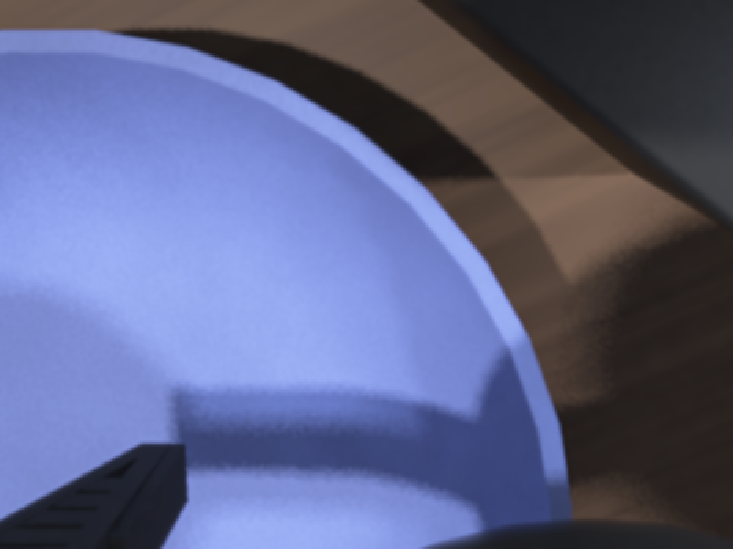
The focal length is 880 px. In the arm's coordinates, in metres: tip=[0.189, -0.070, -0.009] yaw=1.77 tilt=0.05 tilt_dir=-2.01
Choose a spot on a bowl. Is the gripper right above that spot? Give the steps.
Bowl: pixel (202, 309)
Spot straight below the gripper: (505, 467)
Error right in the image ≈ -0.051 m
Error up in the image ≈ 0.020 m
Image right, in the arm's axes = (cos(yaw), sin(yaw)) = (cos(1.77), sin(1.77)) = (-0.198, 0.980)
Image up, in the arm's axes = (-sin(yaw), cos(yaw)) = (-0.980, -0.198)
Move = error right * image right + error up * image up = -0.051 * (-0.198, 0.980) + 0.020 * (-0.980, -0.198) = (-0.010, -0.054) m
Goal = tip + move = (0.189, -0.070) + (-0.010, -0.054) = (0.179, -0.124) m
Distance to move = sqrt((-0.010)^2 + (-0.054)^2) = 0.055 m
Lined up (within 0.02 m)? 0.055 >= 0.02, so no
